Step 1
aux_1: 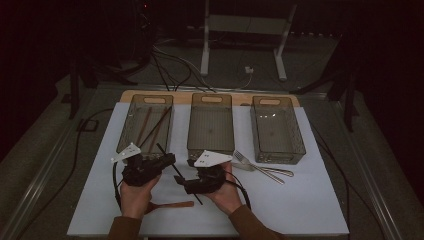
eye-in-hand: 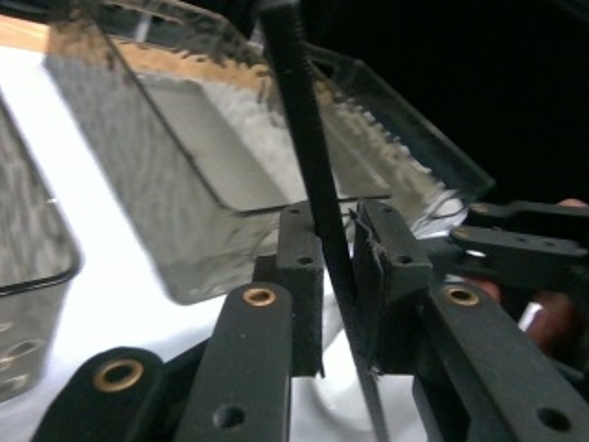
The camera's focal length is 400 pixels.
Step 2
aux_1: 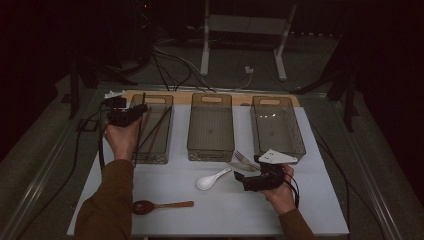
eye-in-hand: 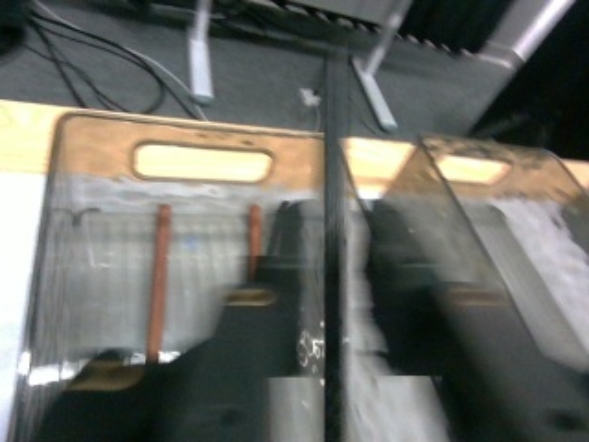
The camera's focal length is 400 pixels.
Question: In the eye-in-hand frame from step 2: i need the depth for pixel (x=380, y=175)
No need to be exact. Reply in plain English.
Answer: Somewhere near 39 cm.

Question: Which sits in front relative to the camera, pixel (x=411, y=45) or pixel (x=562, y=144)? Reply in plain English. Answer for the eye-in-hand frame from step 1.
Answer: That's pixel (x=562, y=144).

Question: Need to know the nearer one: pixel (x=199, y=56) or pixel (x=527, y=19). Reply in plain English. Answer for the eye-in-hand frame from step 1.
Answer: Looks like pixel (x=199, y=56).

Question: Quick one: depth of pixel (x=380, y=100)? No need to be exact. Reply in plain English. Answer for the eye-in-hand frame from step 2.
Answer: Depth: 163 cm.

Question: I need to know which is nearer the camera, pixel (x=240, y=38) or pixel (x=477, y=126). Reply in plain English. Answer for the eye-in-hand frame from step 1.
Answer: Pixel (x=240, y=38) sits closer.

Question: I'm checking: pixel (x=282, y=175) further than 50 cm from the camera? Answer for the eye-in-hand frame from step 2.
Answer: Nope.

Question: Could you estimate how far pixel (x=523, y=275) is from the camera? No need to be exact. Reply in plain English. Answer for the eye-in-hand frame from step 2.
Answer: 35 cm.

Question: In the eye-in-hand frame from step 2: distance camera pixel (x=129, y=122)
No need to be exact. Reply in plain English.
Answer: Looks like 21 cm.

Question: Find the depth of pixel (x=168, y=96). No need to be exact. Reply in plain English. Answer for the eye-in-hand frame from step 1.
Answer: Pixel (x=168, y=96) sits about 38 cm away.

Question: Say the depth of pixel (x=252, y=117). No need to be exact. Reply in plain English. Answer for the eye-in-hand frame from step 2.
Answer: It's roughly 136 cm from the lens.

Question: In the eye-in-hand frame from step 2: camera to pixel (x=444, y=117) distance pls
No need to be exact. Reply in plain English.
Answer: About 179 cm from the camera.

